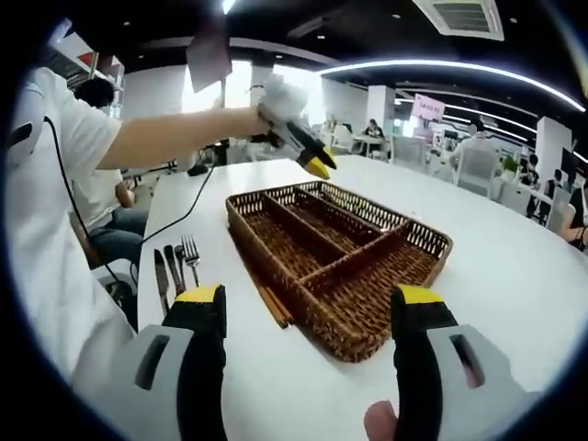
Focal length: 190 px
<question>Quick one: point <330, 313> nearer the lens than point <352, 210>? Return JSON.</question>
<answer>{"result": true}</answer>
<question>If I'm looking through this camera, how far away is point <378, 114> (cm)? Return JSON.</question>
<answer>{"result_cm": 456.9}</answer>
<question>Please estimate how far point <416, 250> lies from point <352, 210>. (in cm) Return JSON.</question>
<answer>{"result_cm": 16.8}</answer>
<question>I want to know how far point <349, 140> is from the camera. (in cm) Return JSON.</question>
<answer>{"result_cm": 366.2}</answer>
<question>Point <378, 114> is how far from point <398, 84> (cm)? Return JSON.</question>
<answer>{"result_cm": 108.2}</answer>
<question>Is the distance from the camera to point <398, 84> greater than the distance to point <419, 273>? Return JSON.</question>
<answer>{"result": true}</answer>
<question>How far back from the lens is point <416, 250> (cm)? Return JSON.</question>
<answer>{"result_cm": 29.7}</answer>
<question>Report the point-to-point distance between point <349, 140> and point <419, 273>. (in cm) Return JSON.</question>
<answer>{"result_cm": 377.6}</answer>
